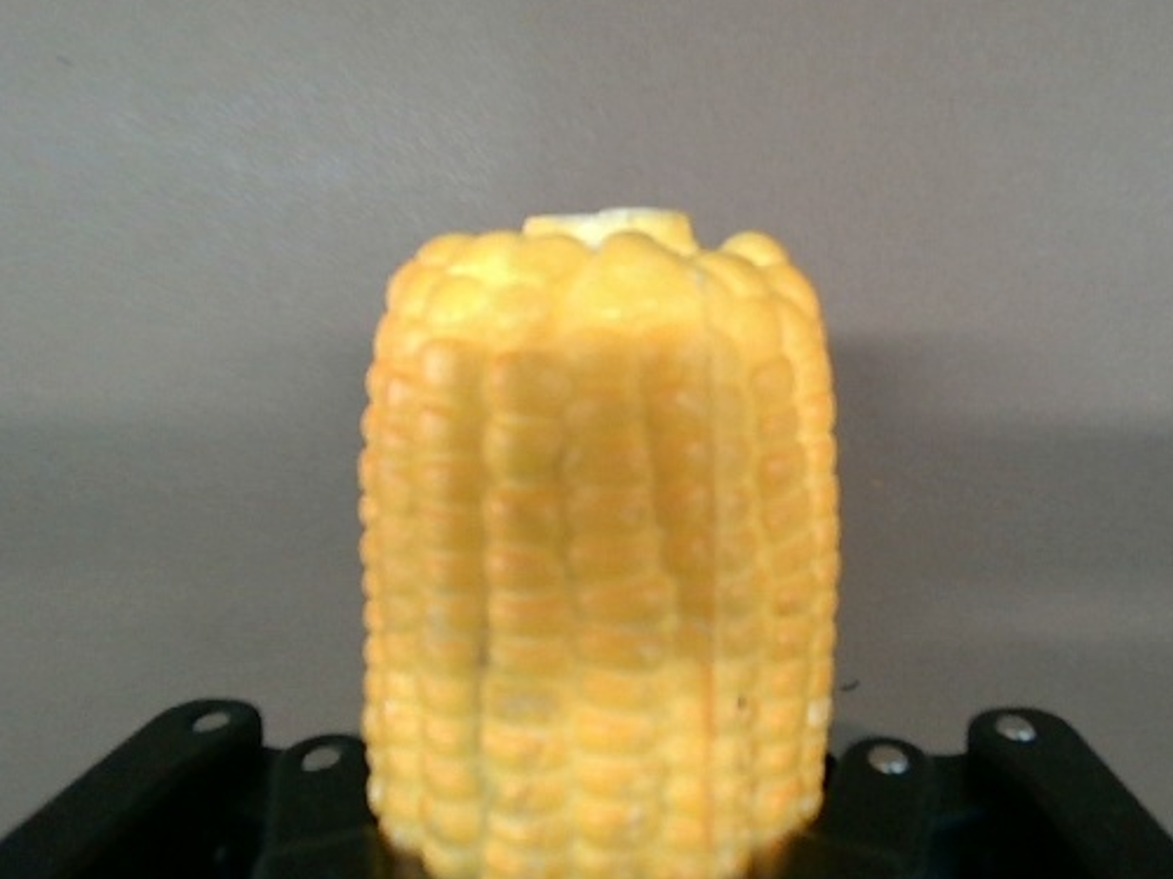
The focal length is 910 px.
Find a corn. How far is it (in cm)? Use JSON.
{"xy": [598, 459], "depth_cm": 7.9}
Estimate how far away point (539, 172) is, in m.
0.189
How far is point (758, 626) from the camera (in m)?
0.086
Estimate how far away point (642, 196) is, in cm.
18.8
